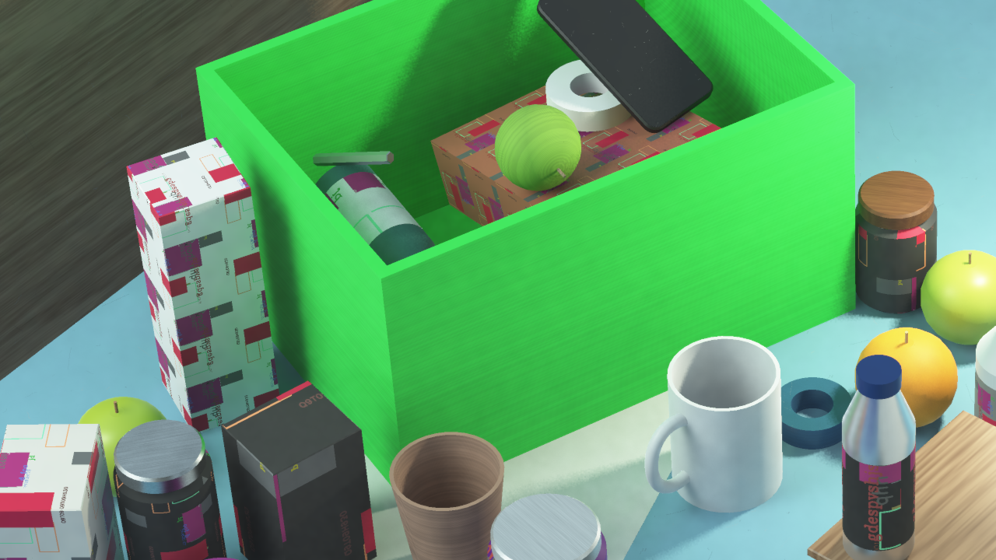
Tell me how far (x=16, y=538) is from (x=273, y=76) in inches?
18.24

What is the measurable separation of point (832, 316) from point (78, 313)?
72.7 cm

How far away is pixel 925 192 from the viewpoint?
279.8 centimetres

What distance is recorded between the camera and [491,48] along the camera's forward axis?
2909mm

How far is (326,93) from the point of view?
2.847 m

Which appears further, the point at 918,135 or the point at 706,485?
the point at 918,135

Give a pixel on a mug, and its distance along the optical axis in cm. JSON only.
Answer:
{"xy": [721, 425], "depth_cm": 263.2}

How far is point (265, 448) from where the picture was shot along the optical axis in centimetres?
258.4

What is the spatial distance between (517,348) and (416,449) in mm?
119

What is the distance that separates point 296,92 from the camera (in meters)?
2.832

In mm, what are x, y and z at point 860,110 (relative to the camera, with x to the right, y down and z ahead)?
(302, -141, 3045)

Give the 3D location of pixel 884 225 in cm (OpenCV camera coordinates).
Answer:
(29.5, -4.1, 278.7)

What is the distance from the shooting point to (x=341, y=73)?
111.97 inches

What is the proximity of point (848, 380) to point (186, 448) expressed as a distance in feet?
1.765

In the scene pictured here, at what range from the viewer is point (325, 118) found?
286.1cm

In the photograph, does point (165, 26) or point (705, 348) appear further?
point (165, 26)

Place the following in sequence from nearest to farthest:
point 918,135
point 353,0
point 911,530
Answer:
1. point 911,530
2. point 918,135
3. point 353,0

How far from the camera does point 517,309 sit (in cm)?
266.1
